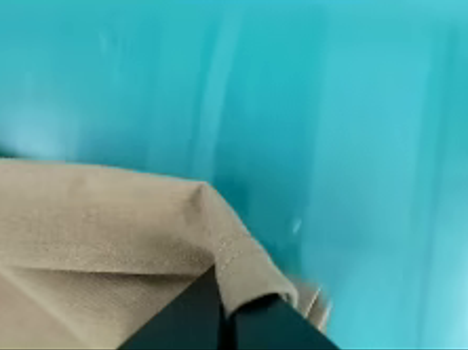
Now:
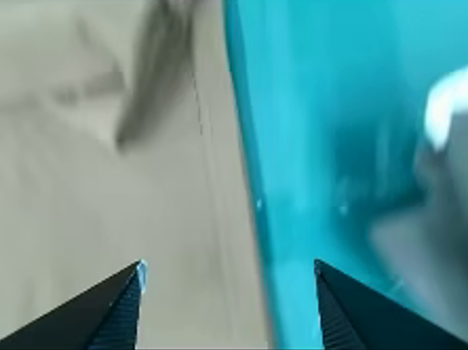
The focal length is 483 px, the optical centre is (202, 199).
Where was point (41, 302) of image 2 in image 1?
out of view
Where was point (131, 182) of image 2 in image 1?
out of view
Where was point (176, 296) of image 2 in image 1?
out of view
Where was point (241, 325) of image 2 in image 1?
out of view
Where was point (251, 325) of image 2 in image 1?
out of view
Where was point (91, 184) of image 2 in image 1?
out of view
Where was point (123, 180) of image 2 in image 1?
out of view
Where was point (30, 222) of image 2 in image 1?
out of view
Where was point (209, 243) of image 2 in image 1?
out of view
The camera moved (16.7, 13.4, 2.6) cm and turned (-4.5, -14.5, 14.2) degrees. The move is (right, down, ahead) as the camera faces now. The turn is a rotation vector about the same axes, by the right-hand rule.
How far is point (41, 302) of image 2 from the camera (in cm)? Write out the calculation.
Match in image 1: out of view, so can't triangulate
Estimated depth: about 31.6 cm
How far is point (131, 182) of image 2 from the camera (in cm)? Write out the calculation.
Match in image 1: out of view, so can't triangulate
Estimated depth: about 29.5 cm
